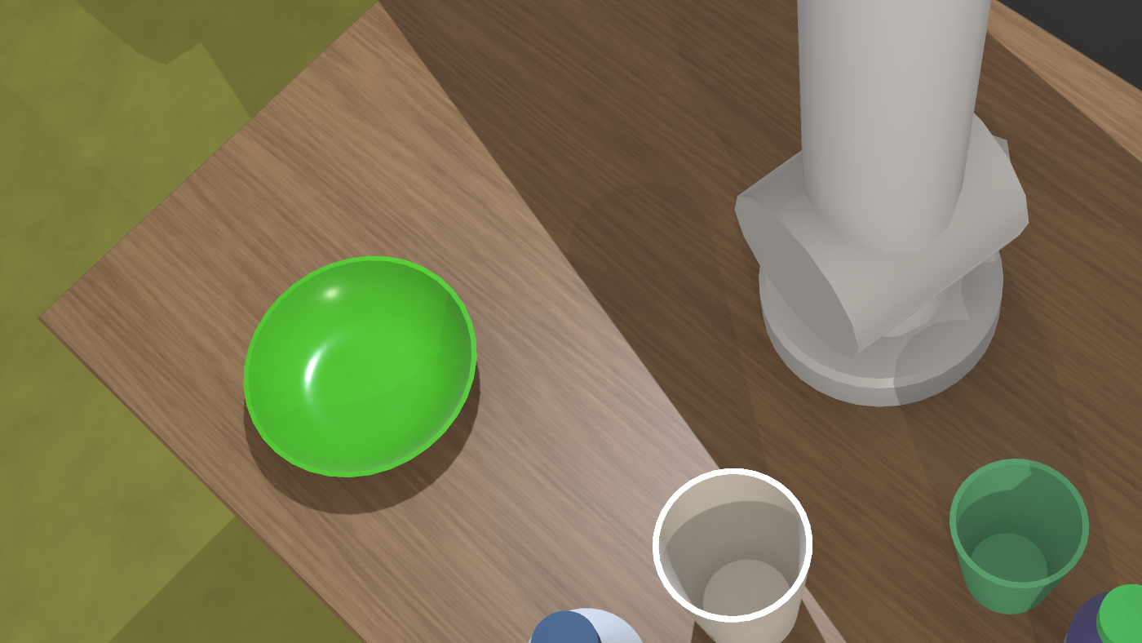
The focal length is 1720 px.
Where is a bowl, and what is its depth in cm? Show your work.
Position in the image: (360, 366)
Endpoints: (275, 451), (444, 282)
Apparent span = sqrt((444 - 275)^2 + (451 - 282)^2) = 239 px
Actual span: about 13.8 cm
Depth = focal length * actual span / apparent span = 1720 * 13.8 / 239 = 99.3 cm
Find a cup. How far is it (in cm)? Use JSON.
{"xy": [735, 555], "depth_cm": 92.9}
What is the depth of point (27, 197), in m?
2.00
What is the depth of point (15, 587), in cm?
179.0
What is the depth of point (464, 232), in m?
1.05
